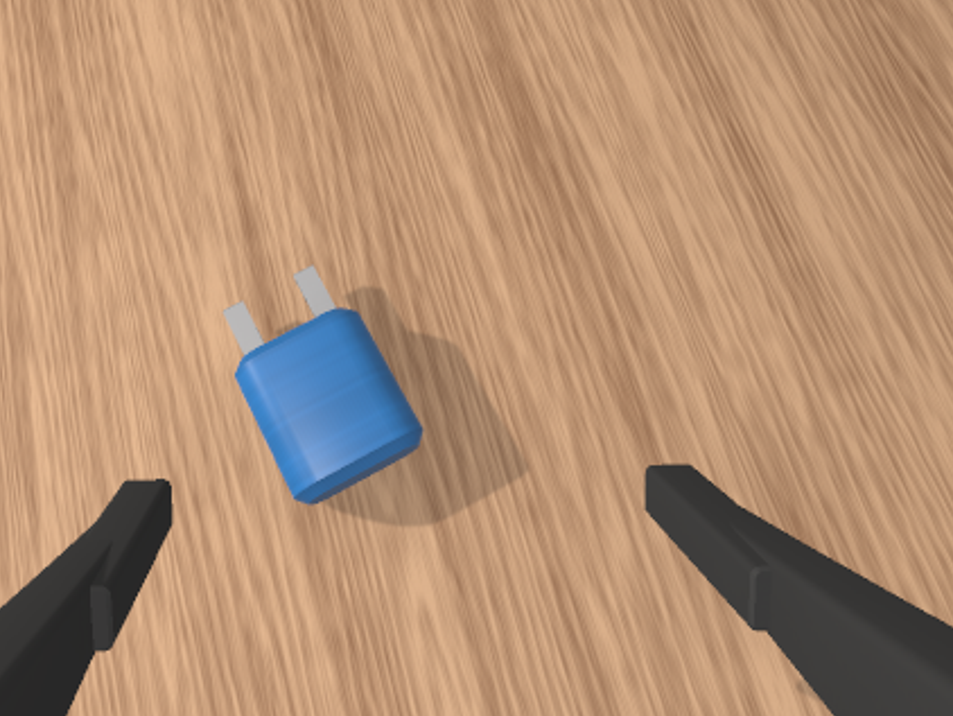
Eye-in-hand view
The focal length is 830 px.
What is the distance that the fingertips are from the charger located at (324, 396) in m? Leave out the unit.
=> 0.071
Could you tell me the side and height adjustment to line the gripper up with the point at (931, 93) in m? Leave out the unit. Positive means right and down.
=> 0.168, -0.080
The point at (387, 202): how far in front of the fingers, along the direction the hand points in m? Leave out the unit.
=> 0.116
In the wrist-mounted camera's picture, how far above or below the tool's aim does the point at (387, 202) appear in m? Leave out the unit. Count down as positive.
=> -0.047
Determine if the end effector, advanced 0.2 metres along its pointing direction, would still be short of the point at (931, 93). Reply YES or NO.
=> NO
